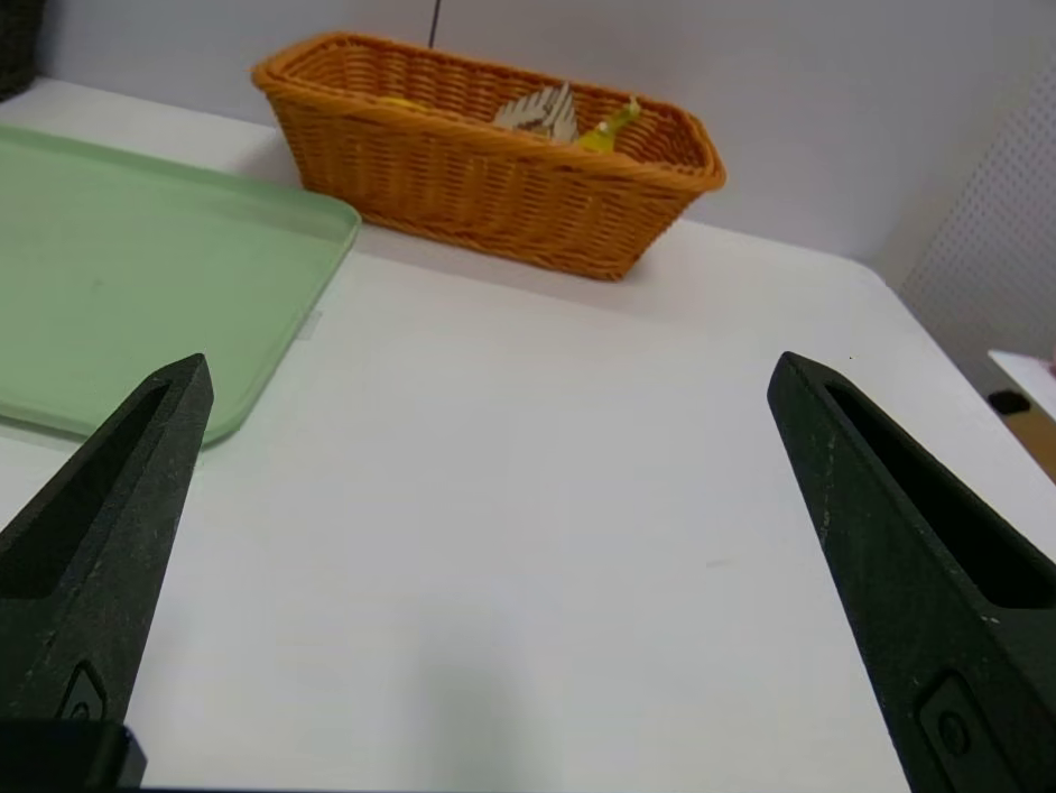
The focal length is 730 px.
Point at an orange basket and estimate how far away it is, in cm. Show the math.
Position in the image: (446, 177)
Opposite edges: (275, 111), (689, 203)
Size in pixels = √((689 − 275)² + (203 − 111)²) = 424 px
Actual size ≈ 25.1 cm
Distance = focal length × actual size ÷ size in pixels = 730 × 25.1 ÷ 424 = 43.2 cm
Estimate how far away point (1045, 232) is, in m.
1.289
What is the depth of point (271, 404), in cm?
31.7
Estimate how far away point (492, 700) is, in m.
0.217
